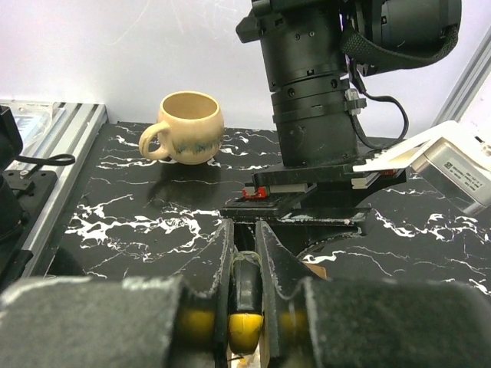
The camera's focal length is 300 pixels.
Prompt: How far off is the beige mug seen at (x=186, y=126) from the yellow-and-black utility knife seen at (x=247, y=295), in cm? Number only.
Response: 34.2

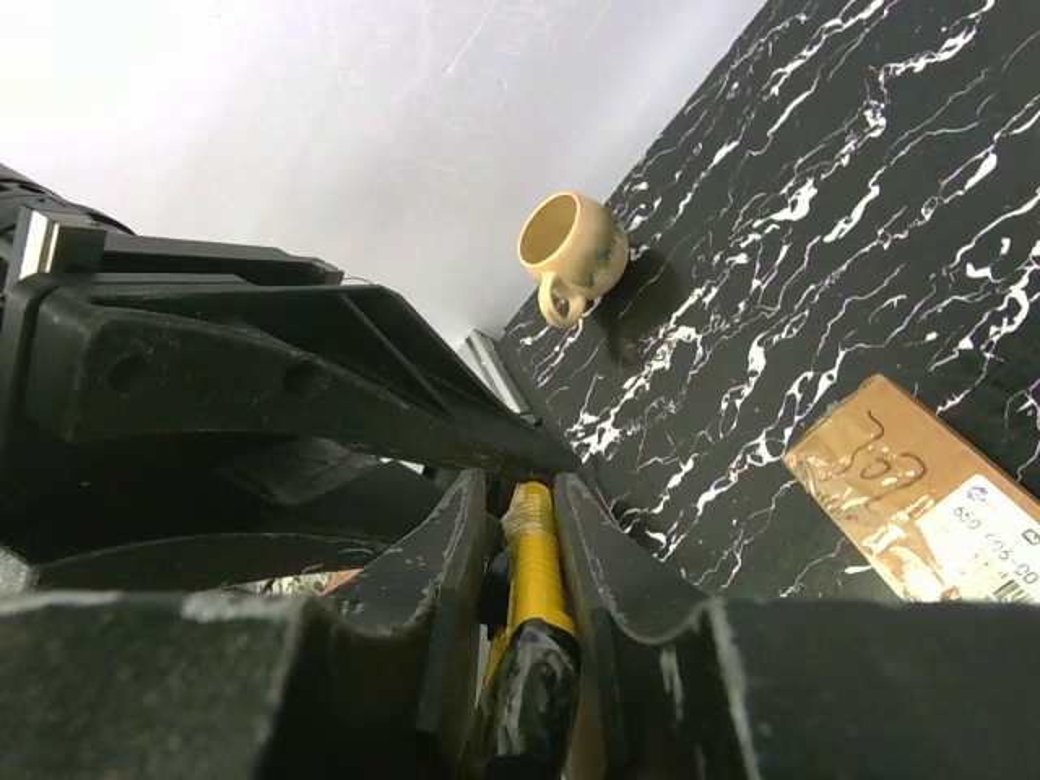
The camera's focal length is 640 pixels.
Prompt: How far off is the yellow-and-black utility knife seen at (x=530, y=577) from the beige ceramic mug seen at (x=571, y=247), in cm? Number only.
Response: 51.9

